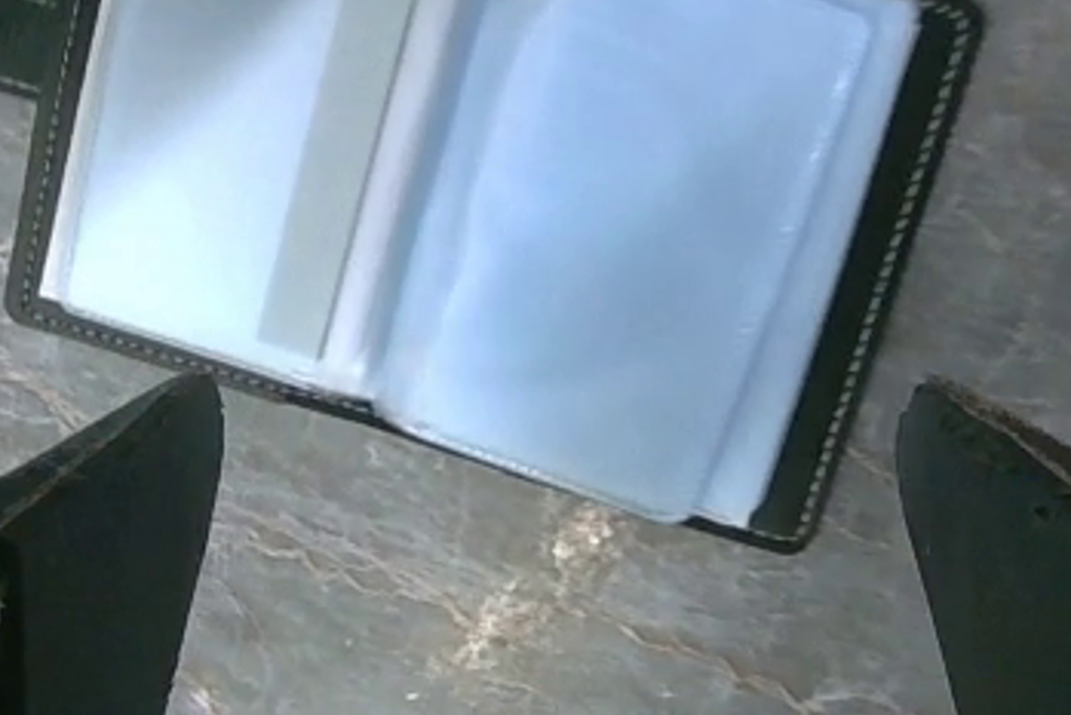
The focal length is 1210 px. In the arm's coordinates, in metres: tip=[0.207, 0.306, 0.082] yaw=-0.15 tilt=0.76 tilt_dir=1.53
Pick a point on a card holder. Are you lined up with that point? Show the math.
Card holder: pixel (520, 176)
Spot straight below the gripper: (593, 316)
Error right in the image: about -0.013 m
Error up in the image: about 0.024 m
Image right, in the arm's axes = (cos(yaw), sin(yaw)) = (cos(-0.15), sin(-0.15)) = (0.989, -0.149)
Image up, in the arm's axes = (-sin(yaw), cos(yaw)) = (0.149, 0.989)
Move = error right * image right + error up * image up = -0.013 * (0.989, -0.149) + 0.024 * (0.149, 0.989) = (-0.009, 0.026) m
New position = tip + move = (0.207, 0.306) + (-0.009, 0.026) = (0.198, 0.332) m
Distance to move = sqrt((-0.009)^2 + 0.026^2) = 0.028 m
Lined up (within 0.02 m)? 0.028 >= 0.02, so no
